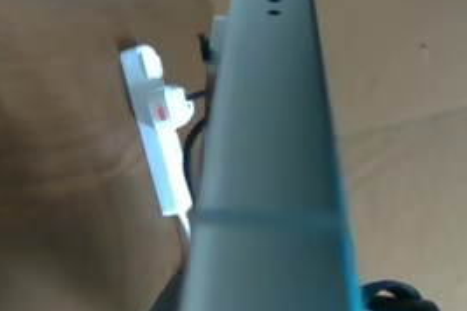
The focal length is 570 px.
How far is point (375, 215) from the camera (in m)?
1.011
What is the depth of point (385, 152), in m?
1.003
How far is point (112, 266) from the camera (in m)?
0.549
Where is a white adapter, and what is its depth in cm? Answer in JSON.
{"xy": [163, 105], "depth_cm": 65.4}
